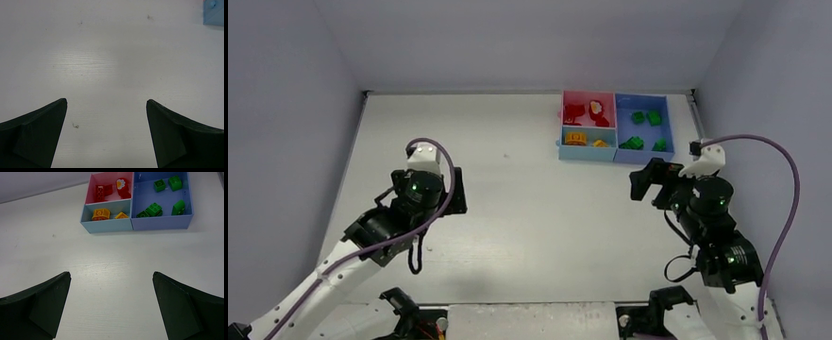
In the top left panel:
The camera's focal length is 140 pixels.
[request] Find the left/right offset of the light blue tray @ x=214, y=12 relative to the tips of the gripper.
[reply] 27.7 centimeters to the right.
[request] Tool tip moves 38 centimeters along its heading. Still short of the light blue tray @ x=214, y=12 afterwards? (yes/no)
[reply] No.
